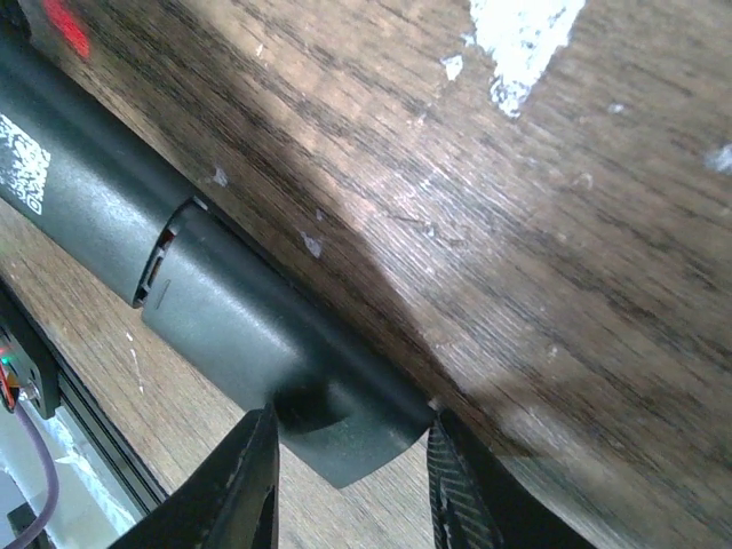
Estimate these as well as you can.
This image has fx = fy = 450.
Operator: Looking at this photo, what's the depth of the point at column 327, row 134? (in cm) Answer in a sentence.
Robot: The range from the camera to the point at column 327, row 134 is 8.7 centimetres.
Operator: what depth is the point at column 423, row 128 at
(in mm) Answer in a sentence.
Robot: From where the picture was taken, the point at column 423, row 128 is about 75 millimetres away.
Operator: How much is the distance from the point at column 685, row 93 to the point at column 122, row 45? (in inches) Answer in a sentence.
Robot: A string stretched from the point at column 685, row 93 to the point at column 122, row 45 would measure 5.0 inches.
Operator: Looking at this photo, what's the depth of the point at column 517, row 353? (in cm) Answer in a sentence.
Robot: The point at column 517, row 353 appears at a camera distance of 7.9 centimetres.
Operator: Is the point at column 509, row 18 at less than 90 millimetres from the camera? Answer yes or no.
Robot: Yes
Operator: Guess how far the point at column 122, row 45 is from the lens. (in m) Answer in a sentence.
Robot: From where the picture was taken, the point at column 122, row 45 is about 0.118 metres away.
